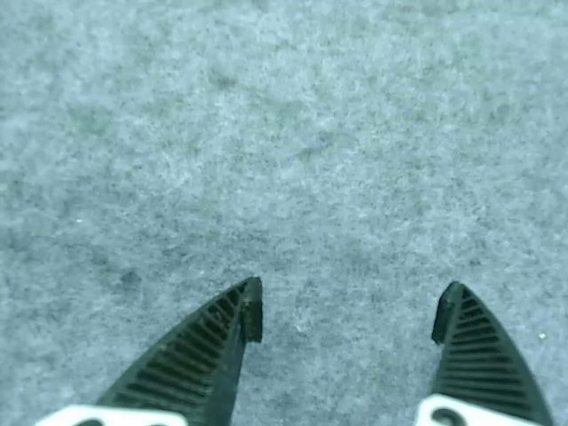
**Question:** From where this photo was taken, how far away is the spot at pixel (207, 166)? Roughly is fine.
**Answer:** Approximately 135 mm

**Question:** From where this photo was taken, how far away is the spot at pixel (390, 197)? Roughly is fine.
**Answer:** Approximately 139 mm

**Question:** From where this photo was taken, how far away is the spot at pixel (542, 315)? Roughly is fine.
**Answer:** Approximately 139 mm

